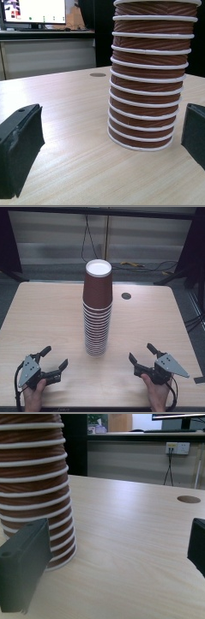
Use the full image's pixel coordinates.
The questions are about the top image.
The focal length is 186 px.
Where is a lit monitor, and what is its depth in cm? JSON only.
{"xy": [33, 10], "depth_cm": 169.3}
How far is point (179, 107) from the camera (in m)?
0.34
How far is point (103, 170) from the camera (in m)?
0.19
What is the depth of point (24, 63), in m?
1.53
